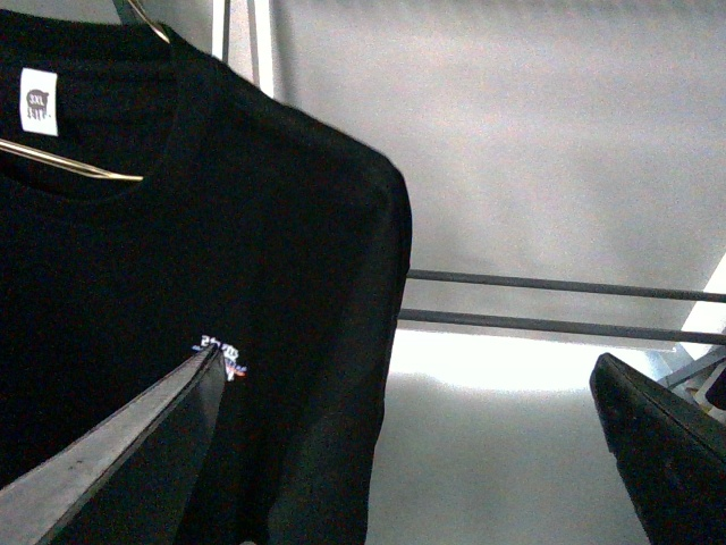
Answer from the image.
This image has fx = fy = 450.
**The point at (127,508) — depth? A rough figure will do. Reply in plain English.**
Looks like 3 inches.

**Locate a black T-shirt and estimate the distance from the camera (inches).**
(227,227), 10 inches

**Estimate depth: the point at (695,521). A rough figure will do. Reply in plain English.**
That's 3 inches.

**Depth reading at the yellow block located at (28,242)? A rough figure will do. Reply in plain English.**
I can't spot any yellow block.

